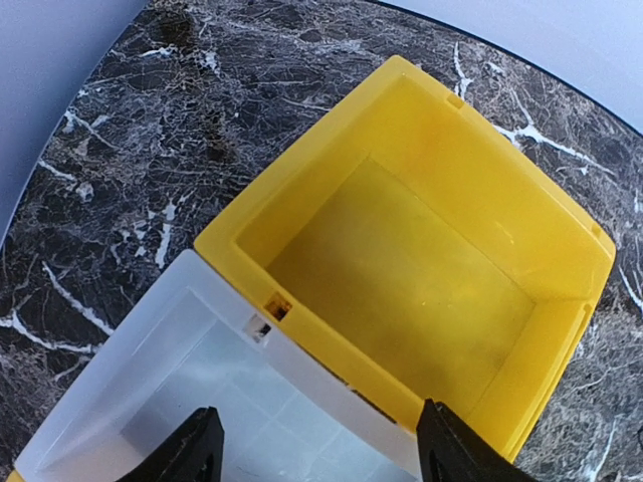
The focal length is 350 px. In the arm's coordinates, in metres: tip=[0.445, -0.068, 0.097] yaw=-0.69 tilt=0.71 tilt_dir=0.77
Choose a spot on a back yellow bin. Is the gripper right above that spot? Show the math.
Back yellow bin: pixel (405, 245)
Where the gripper would land: (306, 389)
Offset right in the image: about 0.057 m
Offset up in the image: about 0.078 m
Image right, in the arm's axes = (cos(yaw), sin(yaw)) = (cos(-0.69), sin(-0.69)) = (0.771, -0.637)
Image up, in the arm's axes = (-sin(yaw), cos(yaw)) = (0.637, 0.771)
Move = offset right * image right + offset up * image up = 0.057 * (0.771, -0.637) + 0.078 * (0.637, 0.771) = (0.094, 0.024) m
Goal = tip + move = (0.445, -0.068) + (0.094, 0.024) = (0.539, -0.044) m
Distance to move = sqrt(0.094^2 + 0.024^2) = 0.097 m
Lined up (within 0.02 m)? 0.097 >= 0.02, so no
